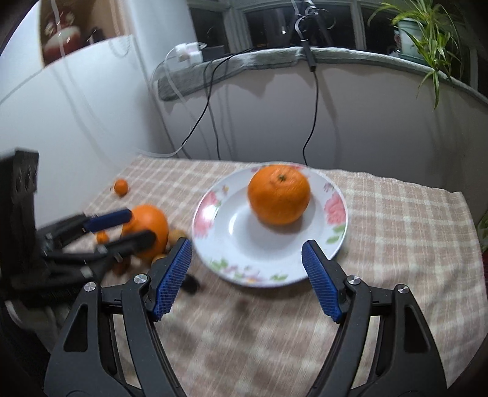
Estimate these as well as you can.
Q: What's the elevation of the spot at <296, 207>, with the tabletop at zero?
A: 0.04 m.
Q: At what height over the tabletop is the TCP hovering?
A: 0.08 m.
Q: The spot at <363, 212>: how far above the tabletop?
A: 0.00 m.
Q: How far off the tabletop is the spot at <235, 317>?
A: 0.00 m.
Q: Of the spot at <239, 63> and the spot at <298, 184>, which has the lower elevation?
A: The spot at <298, 184>.
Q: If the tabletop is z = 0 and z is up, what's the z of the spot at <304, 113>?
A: 0.04 m.
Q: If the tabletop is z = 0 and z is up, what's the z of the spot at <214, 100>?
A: 0.09 m.
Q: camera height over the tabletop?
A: 0.19 m.
